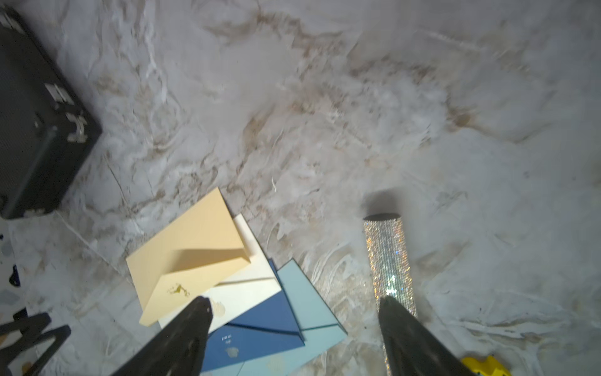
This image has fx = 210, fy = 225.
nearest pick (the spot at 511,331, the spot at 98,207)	The spot at 511,331.
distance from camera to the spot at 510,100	0.201 metres.
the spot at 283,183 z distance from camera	0.271 metres.
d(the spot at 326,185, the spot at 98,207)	0.397 metres.
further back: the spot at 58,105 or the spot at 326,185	The spot at 58,105.
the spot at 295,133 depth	0.261 metres.
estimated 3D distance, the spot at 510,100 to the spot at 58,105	0.568 metres.
